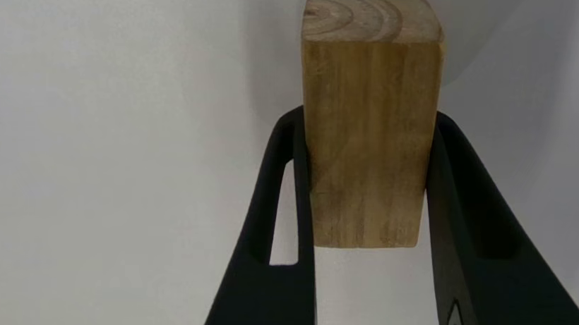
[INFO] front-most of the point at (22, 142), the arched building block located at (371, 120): The arched building block located at (371, 120)
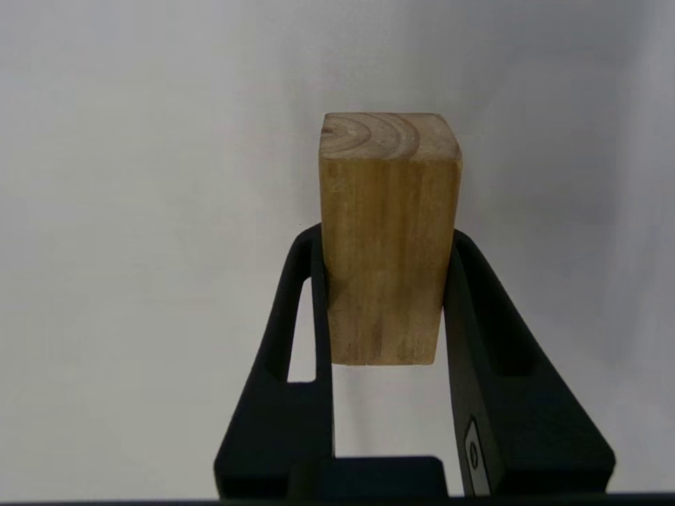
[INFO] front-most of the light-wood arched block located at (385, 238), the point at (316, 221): The light-wood arched block located at (385, 238)
